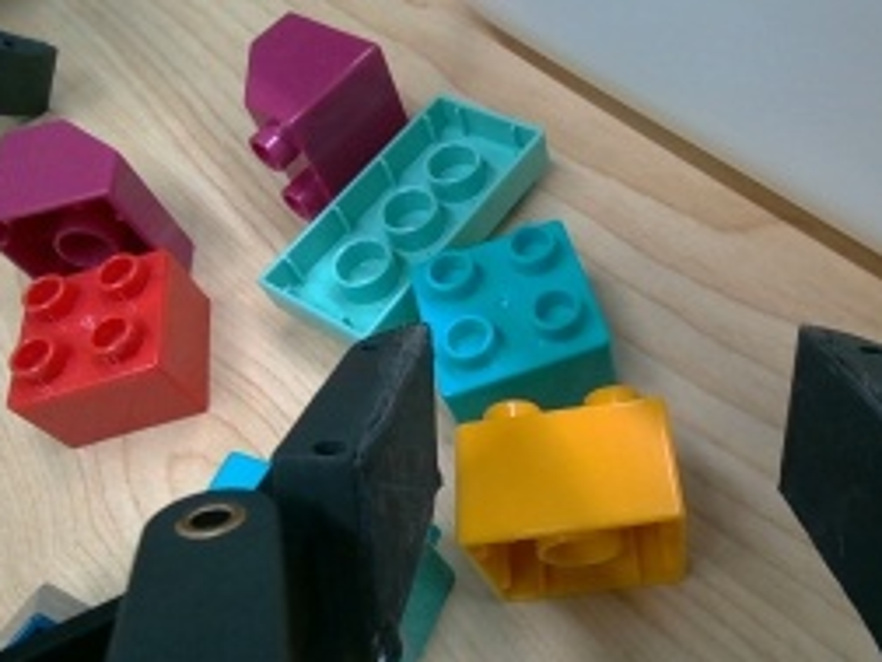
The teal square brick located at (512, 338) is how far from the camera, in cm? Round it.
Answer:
14
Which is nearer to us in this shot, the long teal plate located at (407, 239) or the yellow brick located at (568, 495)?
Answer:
yellow brick
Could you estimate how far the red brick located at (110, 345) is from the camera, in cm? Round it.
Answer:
15
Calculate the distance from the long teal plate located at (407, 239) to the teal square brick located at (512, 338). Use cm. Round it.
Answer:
4
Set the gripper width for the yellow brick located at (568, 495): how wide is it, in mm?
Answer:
32
